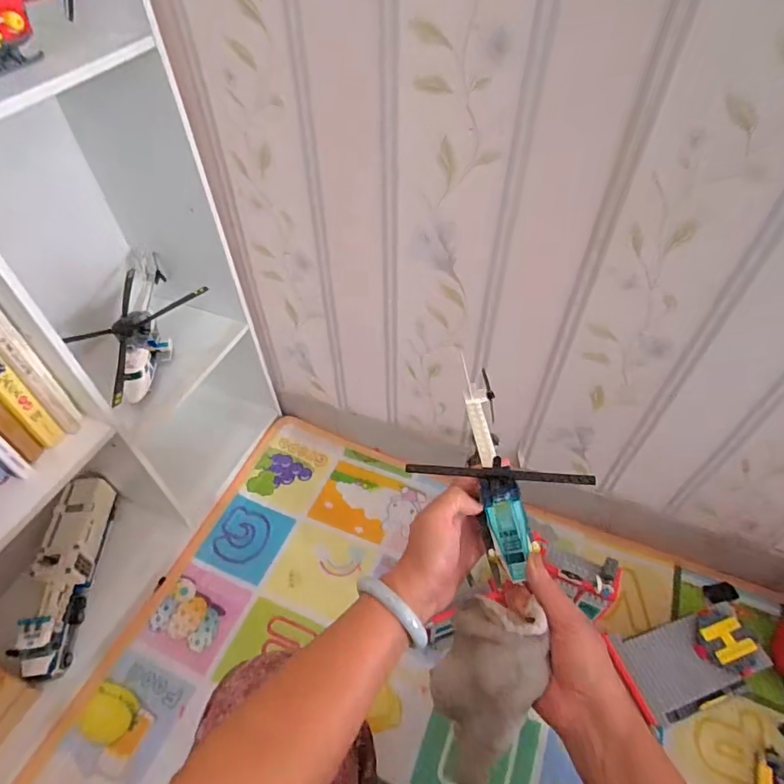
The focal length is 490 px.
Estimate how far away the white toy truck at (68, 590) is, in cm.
84.6
